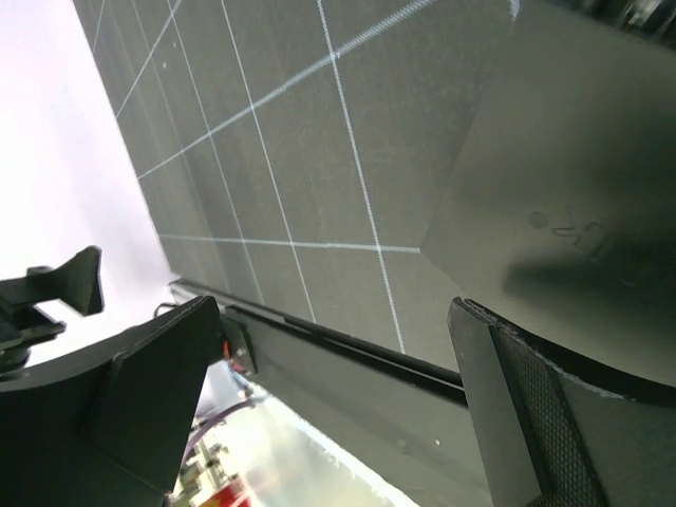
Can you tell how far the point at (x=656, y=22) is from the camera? 95 mm
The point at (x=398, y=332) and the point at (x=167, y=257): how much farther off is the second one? 486 mm
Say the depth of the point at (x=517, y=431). 98 mm
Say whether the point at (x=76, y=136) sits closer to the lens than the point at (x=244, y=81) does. no
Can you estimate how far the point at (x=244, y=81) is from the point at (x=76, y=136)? 597 mm
